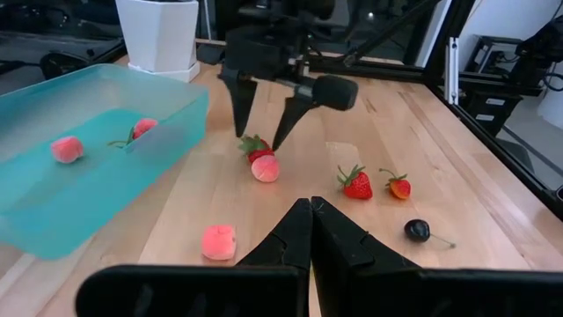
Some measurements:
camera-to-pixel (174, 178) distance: 33.9 cm.
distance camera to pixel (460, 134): 51.1 cm.
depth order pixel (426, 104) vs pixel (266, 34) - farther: Pixel (426, 104).
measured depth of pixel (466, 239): 30.9 cm.
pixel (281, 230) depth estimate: 7.5 cm.
